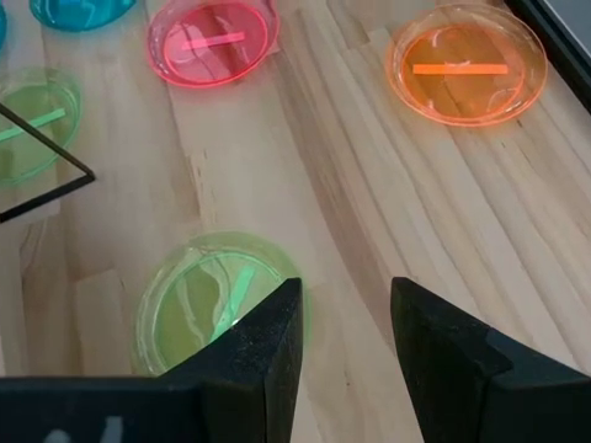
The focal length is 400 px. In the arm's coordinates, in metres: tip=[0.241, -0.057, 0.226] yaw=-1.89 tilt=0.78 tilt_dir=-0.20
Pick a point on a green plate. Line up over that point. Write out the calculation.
Green plate: pixel (218, 302)
Going straight down, the gripper lands at: (361, 364)
Offset right in the image ≈ -0.124 m
Offset up in the image ≈ 0.054 m
Image right, in the arm's axes = (cos(yaw), sin(yaw)) = (cos(-1.89), sin(-1.89)) = (-0.314, -0.949)
Image up, in the arm's axes = (-sin(yaw), cos(yaw)) = (0.949, -0.314)
Move = offset right × image right + offset up × image up = -0.124 × (-0.314, -0.949) + 0.054 × (0.949, -0.314) = (0.090, 0.101) m
Target = tip + move = (0.241, -0.057) + (0.090, 0.101) = (0.331, 0.044) m
Distance to move = √(0.090² + 0.101²) = 0.135 m
Lined up before the move (within 0.02 m)? 0.135 ≥ 0.02, so no
